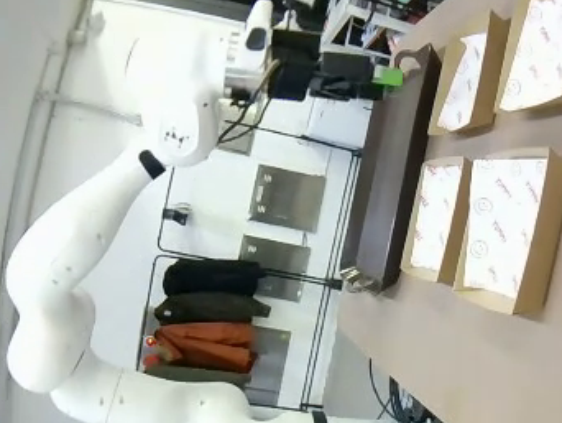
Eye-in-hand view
What's the straight distance from the spot at <298, 191> over to the spot at <217, 353>? Use metres. Format: JSON -> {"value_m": 1.29}
How far is the spot at <104, 106> from the spot at <150, 249>? Use metres. Format: JSON -> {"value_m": 1.08}
distance from camera to the spot at <217, 353>? Use metres. Format: JSON -> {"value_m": 3.97}
Relative to the spot at <439, 117>, how far back does the spot at <298, 191> sit? Use metres. Format: JSON -> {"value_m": 3.58}
distance the spot at <317, 343> and the spot at <201, 348>
Use metres. Format: JSON -> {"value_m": 0.89}
